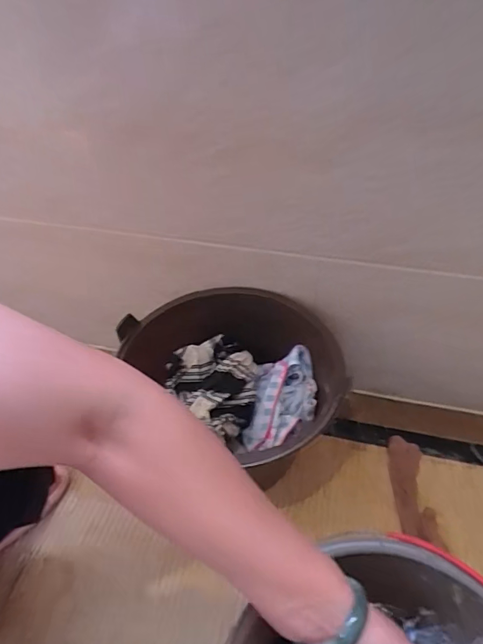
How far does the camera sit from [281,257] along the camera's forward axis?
1.766 ft

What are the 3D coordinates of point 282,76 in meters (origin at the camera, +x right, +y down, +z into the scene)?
(0.038, -0.228, 0.399)

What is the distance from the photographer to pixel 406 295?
1.776 ft

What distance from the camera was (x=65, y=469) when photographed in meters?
0.570

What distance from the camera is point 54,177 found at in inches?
21.69

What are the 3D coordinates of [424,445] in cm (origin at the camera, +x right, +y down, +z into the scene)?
(26.1, 17.7, 61.3)

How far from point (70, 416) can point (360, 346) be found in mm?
464

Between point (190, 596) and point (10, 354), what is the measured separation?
0.386 metres

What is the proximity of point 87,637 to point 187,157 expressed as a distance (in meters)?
0.530

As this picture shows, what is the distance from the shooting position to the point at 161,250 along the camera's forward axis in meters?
0.571

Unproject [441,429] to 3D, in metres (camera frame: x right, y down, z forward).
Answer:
(0.303, 0.163, 0.651)

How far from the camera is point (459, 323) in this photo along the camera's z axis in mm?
554

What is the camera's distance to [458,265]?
1.624 feet

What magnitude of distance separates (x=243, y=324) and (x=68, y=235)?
276 mm

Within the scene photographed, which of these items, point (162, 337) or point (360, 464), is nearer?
point (360, 464)

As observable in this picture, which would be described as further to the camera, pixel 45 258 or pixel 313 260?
pixel 45 258

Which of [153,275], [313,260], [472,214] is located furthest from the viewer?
[153,275]

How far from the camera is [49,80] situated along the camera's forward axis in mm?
437

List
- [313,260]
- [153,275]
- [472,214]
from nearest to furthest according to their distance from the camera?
1. [472,214]
2. [313,260]
3. [153,275]

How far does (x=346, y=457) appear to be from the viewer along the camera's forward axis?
59.1 centimetres

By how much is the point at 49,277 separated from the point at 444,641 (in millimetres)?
633

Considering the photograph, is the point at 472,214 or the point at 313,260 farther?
the point at 313,260

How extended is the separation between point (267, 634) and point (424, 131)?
1.643 ft
